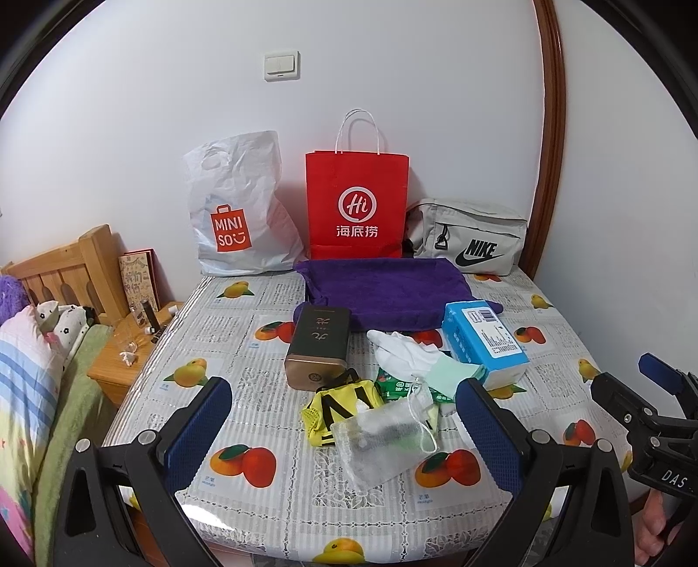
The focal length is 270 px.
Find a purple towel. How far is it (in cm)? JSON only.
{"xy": [388, 294], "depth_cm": 55.3}
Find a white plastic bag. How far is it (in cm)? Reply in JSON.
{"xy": [245, 231], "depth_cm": 51.6}
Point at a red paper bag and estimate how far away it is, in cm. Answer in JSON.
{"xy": [357, 192], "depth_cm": 55.6}
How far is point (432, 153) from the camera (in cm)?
61.4
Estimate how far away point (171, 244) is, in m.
0.72
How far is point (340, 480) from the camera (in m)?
0.26
